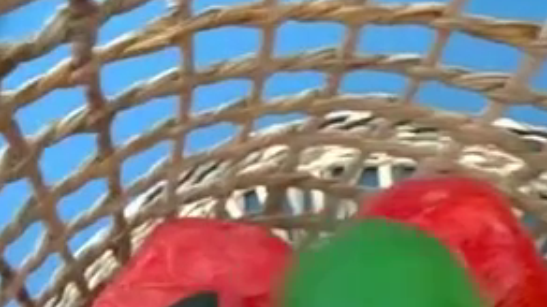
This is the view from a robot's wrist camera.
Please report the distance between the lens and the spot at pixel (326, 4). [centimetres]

18.1

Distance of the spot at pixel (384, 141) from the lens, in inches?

8.8

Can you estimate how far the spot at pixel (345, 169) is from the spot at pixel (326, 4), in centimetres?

8.3

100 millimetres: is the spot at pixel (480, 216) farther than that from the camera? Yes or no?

yes

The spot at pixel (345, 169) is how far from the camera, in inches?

9.7

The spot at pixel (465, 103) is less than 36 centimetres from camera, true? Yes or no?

yes

